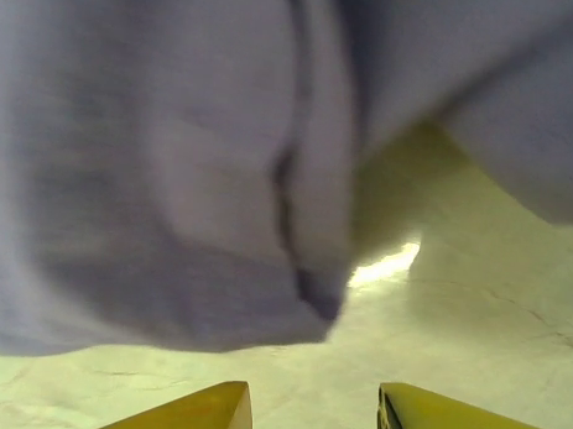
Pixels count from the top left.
How far into the scene is pixel (217, 362), counting from the camera in cm? Just the number. Answer: 13.0
How far into the scene is pixel (406, 147), counting from the camera in cm? Just the number. Answer: 8.8
How far into the scene is pixel (115, 301), counting from the camera in cm? Just the number. Answer: 8.9
Is distance camera to pixel (402, 309) smaller than 20 centimetres? Reply YES or NO. Answer: YES.
